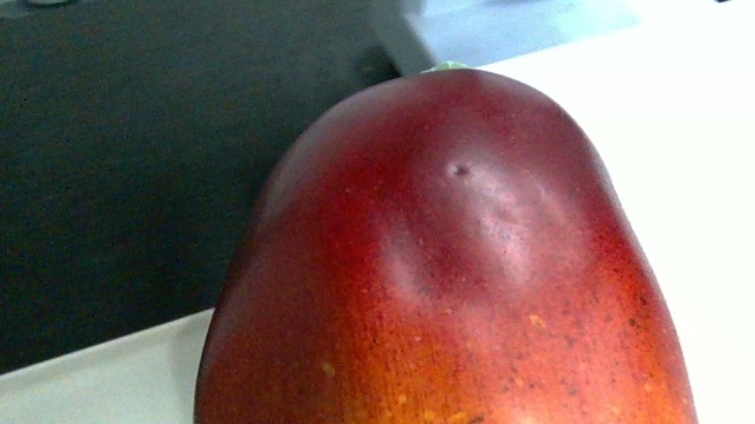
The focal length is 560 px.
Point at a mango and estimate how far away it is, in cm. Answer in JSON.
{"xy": [464, 322], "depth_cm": 6.3}
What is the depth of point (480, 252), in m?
0.07
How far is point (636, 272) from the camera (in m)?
0.07
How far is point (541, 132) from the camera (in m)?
0.08
